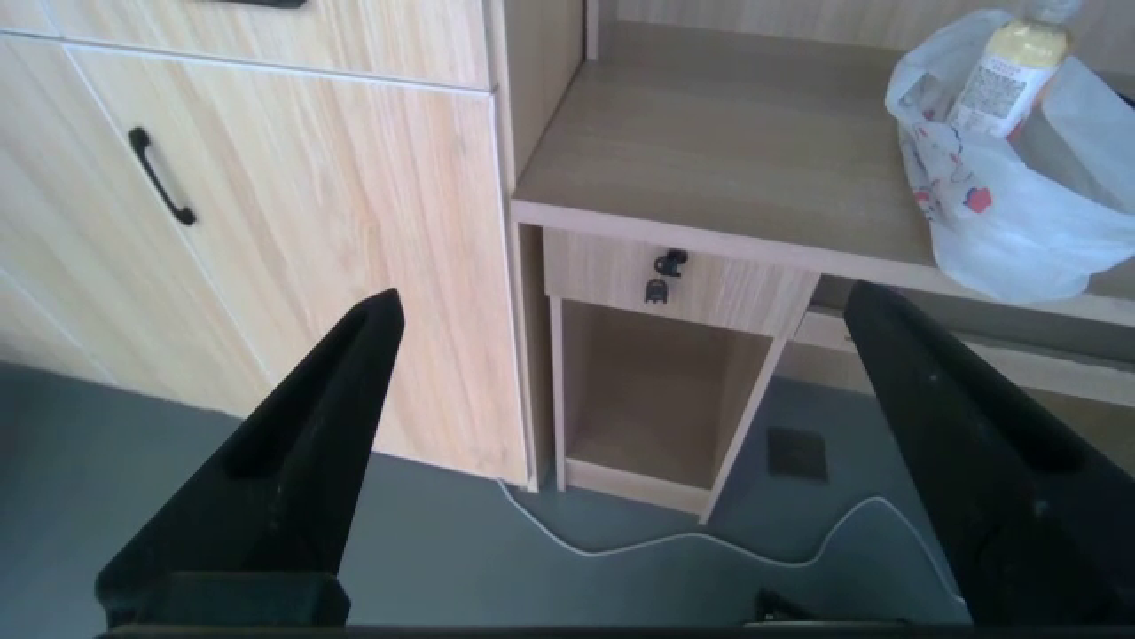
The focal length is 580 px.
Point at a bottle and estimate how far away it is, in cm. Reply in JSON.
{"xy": [1025, 50], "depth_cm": 43.2}
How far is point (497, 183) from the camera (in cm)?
52.4
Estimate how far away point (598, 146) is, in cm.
59.1
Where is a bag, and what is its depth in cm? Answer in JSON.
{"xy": [1025, 206], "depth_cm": 41.3}
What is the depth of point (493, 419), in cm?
81.3
